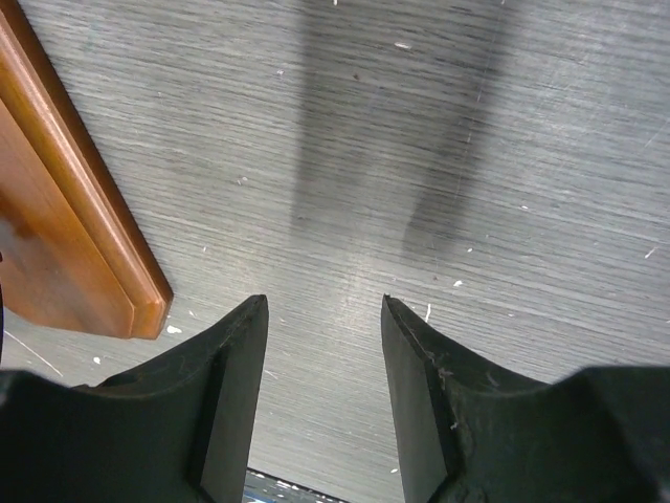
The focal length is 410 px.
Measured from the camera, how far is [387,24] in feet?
0.361

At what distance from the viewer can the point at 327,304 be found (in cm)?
19.4

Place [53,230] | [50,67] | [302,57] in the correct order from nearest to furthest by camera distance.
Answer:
[302,57] < [50,67] < [53,230]

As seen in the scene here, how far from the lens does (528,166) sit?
125 mm

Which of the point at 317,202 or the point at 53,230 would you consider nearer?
the point at 317,202

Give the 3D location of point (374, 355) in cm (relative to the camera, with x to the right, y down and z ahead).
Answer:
(2.3, 5.1, 21.0)

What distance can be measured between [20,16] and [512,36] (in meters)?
0.153

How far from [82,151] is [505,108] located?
0.507ft

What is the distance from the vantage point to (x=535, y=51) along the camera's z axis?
10.5 cm

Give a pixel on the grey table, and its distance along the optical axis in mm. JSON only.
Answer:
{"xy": [440, 136], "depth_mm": 127}

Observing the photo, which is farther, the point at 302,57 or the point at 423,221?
the point at 423,221

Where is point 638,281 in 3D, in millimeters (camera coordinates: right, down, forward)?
(107, 9, 141)

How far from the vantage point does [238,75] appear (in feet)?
0.429

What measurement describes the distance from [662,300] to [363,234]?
108 millimetres

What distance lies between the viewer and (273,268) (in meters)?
0.187

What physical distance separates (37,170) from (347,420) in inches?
8.50

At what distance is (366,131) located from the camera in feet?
0.433

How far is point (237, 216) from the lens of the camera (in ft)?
0.563
